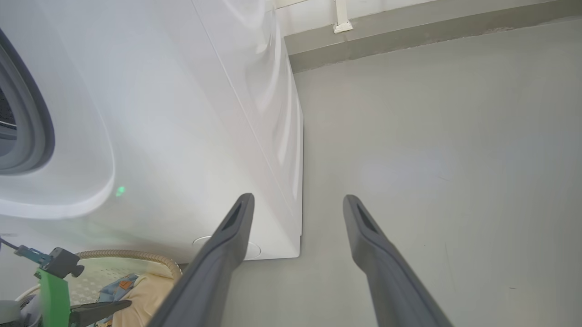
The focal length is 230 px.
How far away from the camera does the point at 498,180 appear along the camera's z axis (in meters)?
0.346

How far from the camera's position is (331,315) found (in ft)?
0.973

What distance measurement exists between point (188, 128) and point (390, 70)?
0.610 meters

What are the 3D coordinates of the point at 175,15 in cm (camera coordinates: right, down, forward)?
(-6.3, -8.2, 12.1)

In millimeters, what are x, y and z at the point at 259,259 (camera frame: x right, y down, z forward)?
(-48, 150, 350)

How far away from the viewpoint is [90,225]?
0.282m

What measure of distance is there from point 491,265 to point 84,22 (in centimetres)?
45.1

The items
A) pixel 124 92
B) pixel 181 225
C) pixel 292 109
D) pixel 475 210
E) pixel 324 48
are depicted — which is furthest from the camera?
pixel 324 48

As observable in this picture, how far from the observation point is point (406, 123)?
475mm

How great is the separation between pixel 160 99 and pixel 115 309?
330mm

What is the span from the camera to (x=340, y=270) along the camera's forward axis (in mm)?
331

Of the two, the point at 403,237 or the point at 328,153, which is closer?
the point at 403,237

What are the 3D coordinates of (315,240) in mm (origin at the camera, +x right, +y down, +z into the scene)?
(42, 129, 373)

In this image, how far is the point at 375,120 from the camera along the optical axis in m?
0.507

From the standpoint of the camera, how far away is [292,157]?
376 millimetres

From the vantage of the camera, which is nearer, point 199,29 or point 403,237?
point 199,29

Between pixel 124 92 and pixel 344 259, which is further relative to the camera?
pixel 344 259

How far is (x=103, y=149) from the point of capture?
18.5 centimetres

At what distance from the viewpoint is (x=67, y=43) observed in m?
0.115

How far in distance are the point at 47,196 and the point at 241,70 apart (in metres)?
0.287

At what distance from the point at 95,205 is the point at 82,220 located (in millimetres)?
57

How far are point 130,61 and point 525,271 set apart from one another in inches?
17.71

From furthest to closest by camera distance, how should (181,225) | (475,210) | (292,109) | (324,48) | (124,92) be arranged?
(324,48) → (292,109) → (475,210) → (181,225) → (124,92)
